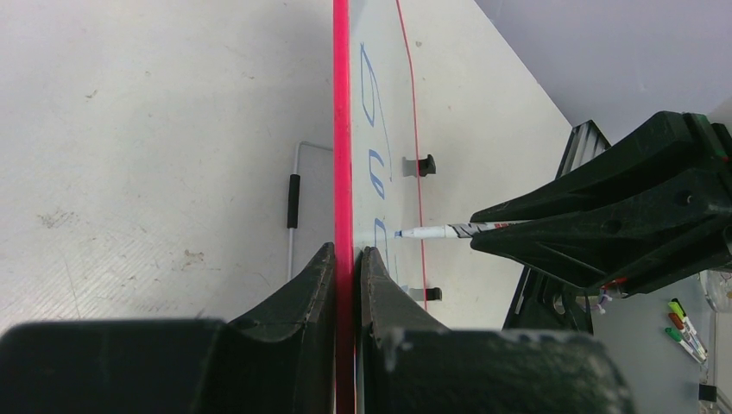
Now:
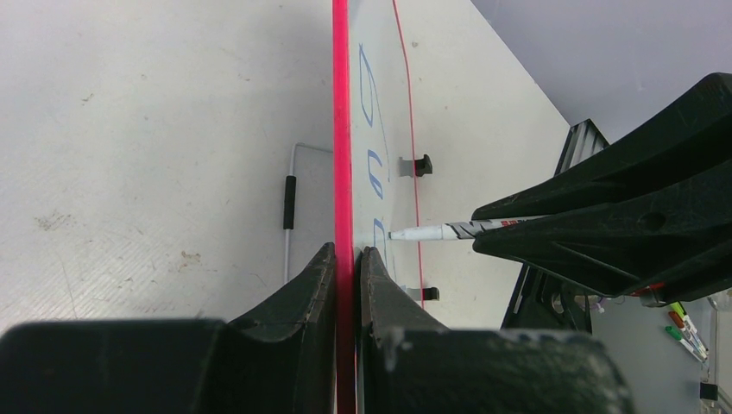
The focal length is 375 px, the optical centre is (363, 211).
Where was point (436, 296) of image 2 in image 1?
[439, 296]
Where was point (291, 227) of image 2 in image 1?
[295, 226]
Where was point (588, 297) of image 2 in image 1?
[588, 298]
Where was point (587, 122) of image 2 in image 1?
[589, 123]
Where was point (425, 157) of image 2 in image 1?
[429, 157]
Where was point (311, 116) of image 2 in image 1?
[315, 115]
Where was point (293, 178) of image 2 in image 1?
[297, 177]
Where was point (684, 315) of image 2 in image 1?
[684, 316]
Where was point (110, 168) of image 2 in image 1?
[113, 165]
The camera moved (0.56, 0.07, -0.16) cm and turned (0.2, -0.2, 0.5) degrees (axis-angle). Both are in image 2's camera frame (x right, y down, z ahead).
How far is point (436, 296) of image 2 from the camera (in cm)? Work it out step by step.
Match in image 1: (439, 296)
Lens distortion: small
Corrected for the turn = (439, 296) rotated by (-0.2, 0.2, -0.5) degrees = (441, 297)
Disparity in x = 441 - 436 = 5 px, too small to triangulate
Depth by eye: about 42.2 cm
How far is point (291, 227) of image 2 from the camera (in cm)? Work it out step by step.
Match in image 1: (295, 226)
Lens distortion: small
Corrected for the turn = (295, 226) rotated by (-0.2, 0.2, -0.5) degrees = (296, 228)
Disparity in x = 296 - 291 = 5 px, too small to triangulate
Depth by eye: about 36.4 cm
